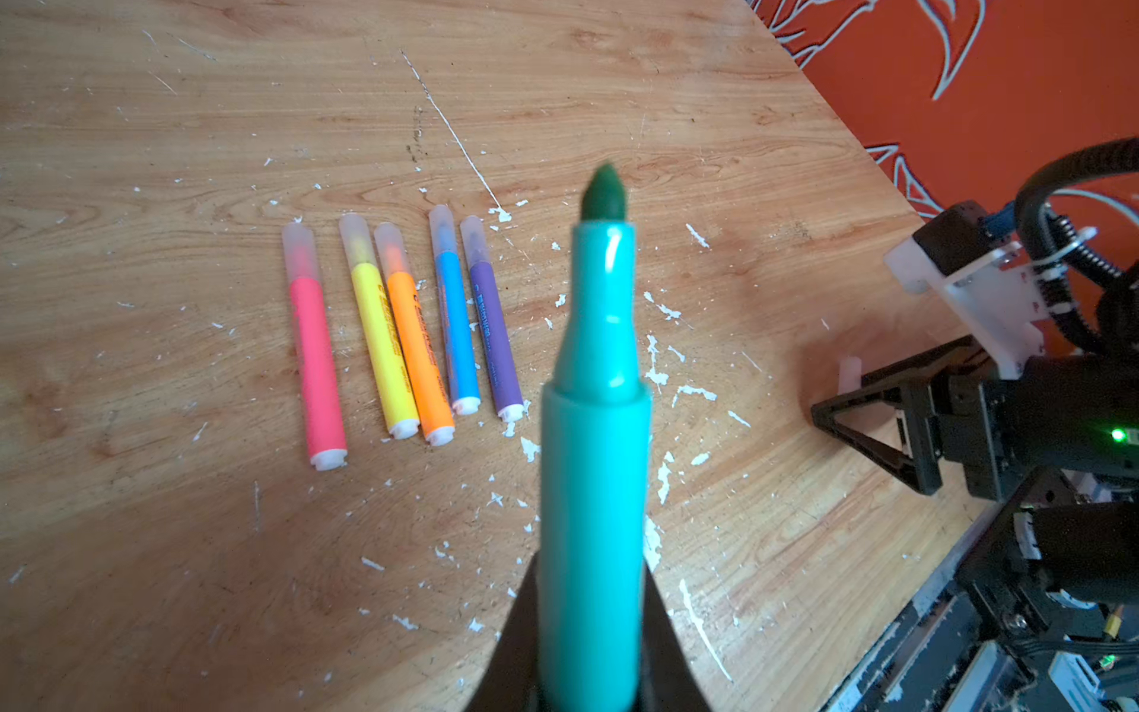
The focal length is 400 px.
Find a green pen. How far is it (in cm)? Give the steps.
Position in the image: (595, 396)
Edge pixels: (542, 437), (648, 439)
Apparent size = √((648 − 542)² + (439 − 437)²) = 106 px
True size ≈ 1.3 cm
Depth = focal length × true size ÷ apparent size = 400 × 1.3 ÷ 106 = 4.9 cm
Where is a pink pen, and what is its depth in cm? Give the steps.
Position in the image: (314, 345)
Edge pixels: (300, 225), (330, 469)
Apparent size = √((330 − 300)² + (469 − 225)²) = 246 px
True size ≈ 13.5 cm
Depth = focal length × true size ÷ apparent size = 400 × 13.5 ÷ 246 = 22.0 cm
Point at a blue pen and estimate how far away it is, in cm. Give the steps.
Position in the image: (448, 270)
Edge pixels: (442, 204), (467, 415)
Apparent size = √((467 − 442)² + (415 − 204)²) = 212 px
True size ≈ 13.5 cm
Depth = focal length × true size ÷ apparent size = 400 × 13.5 ÷ 212 = 25.5 cm
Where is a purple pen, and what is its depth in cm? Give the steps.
Position in the image: (496, 339)
Edge pixels: (467, 217), (513, 421)
Apparent size = √((513 − 467)² + (421 − 217)²) = 209 px
True size ≈ 13.4 cm
Depth = focal length × true size ÷ apparent size = 400 × 13.4 ÷ 209 = 25.6 cm
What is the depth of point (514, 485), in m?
0.222
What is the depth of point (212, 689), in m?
0.155
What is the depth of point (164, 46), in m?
0.267
